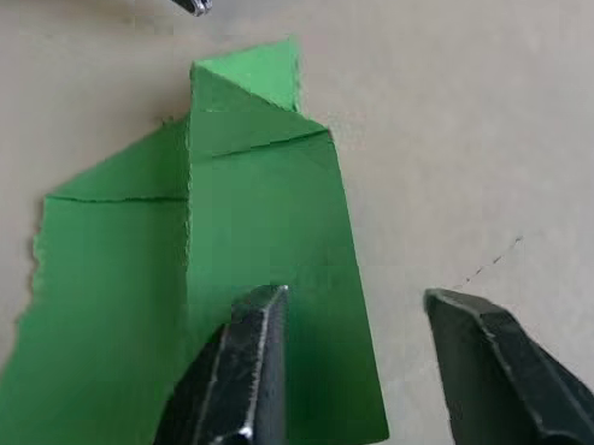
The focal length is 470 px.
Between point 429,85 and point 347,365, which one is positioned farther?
point 429,85

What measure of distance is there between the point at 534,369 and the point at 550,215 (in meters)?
0.087

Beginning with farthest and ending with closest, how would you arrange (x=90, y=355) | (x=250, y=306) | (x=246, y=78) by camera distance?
(x=246, y=78) > (x=90, y=355) > (x=250, y=306)

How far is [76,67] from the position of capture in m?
0.159

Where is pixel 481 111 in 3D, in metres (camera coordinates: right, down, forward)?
(0.062, -0.038, 0.157)

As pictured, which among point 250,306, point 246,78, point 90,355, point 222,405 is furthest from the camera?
point 246,78

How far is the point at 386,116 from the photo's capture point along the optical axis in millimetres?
154

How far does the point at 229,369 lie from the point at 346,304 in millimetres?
42

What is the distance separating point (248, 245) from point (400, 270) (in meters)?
0.044

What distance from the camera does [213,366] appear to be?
2.70 inches

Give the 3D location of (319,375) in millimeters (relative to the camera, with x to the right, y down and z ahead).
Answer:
(5, 32, 97)

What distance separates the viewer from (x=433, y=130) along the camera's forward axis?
0.152 metres

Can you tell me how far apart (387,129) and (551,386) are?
0.104 m

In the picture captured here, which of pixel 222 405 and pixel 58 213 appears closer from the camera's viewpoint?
pixel 222 405

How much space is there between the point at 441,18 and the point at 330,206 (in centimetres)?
10.8

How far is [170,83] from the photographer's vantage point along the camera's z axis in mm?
158

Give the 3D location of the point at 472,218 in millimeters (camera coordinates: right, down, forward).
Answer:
(52, -1, 136)

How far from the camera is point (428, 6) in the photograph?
182mm

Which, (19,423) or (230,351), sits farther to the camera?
(19,423)

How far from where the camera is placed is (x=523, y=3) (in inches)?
7.22

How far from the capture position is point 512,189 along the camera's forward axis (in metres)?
0.141

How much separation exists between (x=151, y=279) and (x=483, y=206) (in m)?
0.097

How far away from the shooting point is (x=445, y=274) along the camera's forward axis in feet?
0.417
